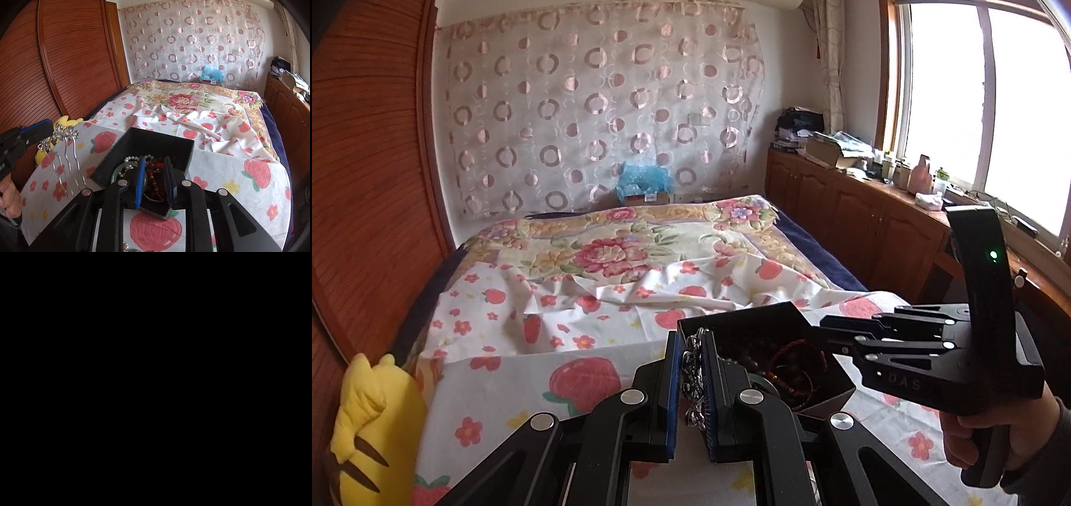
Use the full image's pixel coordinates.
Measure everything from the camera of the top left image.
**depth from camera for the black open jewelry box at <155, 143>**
22.3 cm

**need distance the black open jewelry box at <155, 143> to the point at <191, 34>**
187.4 cm

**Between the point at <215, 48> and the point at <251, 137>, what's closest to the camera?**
the point at <251, 137>

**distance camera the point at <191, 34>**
127.7 cm

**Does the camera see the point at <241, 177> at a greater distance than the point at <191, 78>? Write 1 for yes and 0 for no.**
0

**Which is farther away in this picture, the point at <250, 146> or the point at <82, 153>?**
the point at <250, 146>

